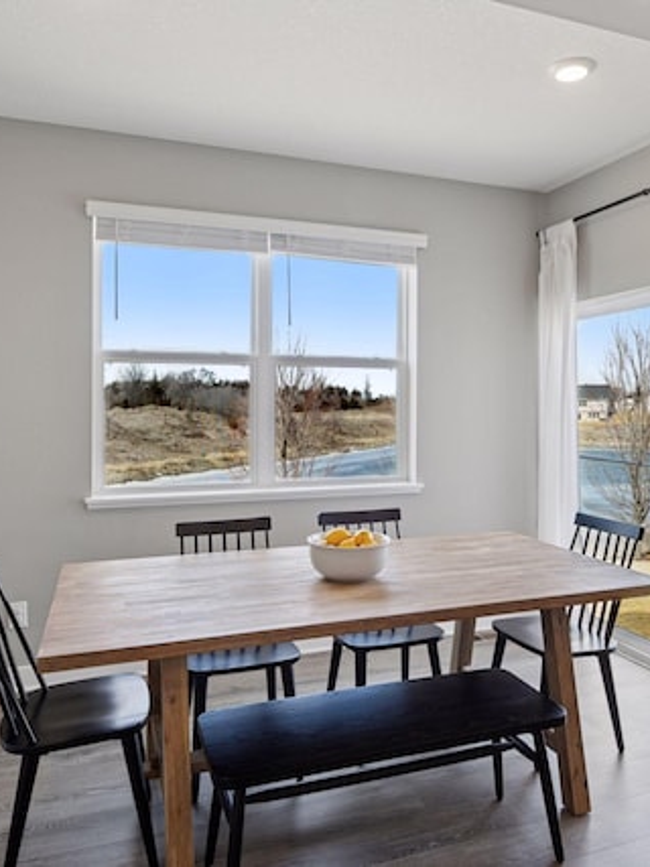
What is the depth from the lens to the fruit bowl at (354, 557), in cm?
231.1
